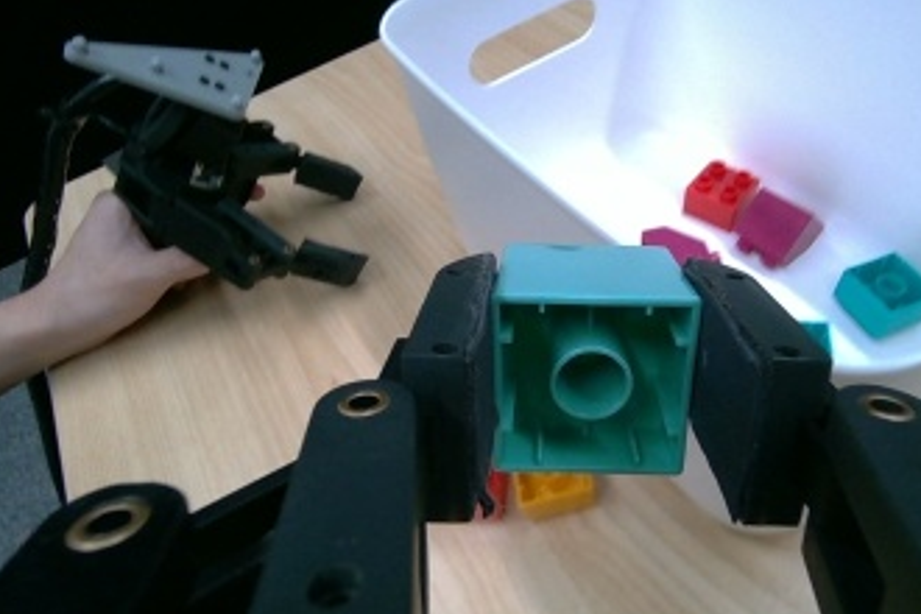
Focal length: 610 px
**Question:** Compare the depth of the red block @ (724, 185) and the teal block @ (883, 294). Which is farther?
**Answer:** red block

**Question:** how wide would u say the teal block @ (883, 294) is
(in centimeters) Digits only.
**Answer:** 4

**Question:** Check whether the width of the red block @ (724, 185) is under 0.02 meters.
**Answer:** No.

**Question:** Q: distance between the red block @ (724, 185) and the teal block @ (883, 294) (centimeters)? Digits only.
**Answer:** 10

